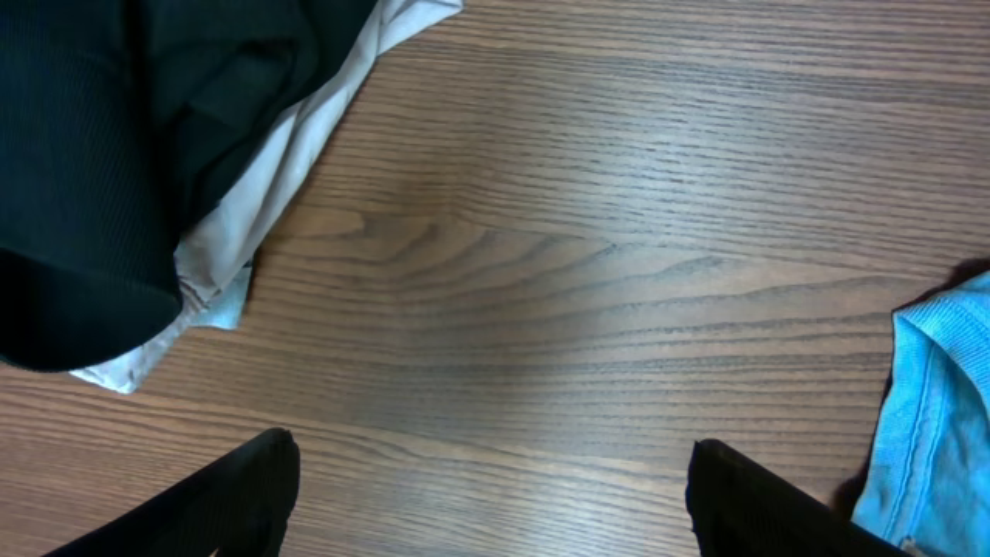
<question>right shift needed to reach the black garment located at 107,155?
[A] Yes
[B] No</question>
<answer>B</answer>
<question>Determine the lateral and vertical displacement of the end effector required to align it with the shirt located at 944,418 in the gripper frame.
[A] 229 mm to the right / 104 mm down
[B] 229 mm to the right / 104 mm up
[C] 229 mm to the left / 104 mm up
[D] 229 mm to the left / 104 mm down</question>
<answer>A</answer>
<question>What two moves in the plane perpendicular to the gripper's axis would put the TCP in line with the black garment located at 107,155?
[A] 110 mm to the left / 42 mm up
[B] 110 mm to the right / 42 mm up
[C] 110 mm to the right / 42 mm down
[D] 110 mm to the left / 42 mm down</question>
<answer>A</answer>
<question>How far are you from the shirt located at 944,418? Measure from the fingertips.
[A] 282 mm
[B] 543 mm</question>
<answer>A</answer>
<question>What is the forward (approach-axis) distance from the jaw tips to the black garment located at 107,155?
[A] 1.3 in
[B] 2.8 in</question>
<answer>B</answer>
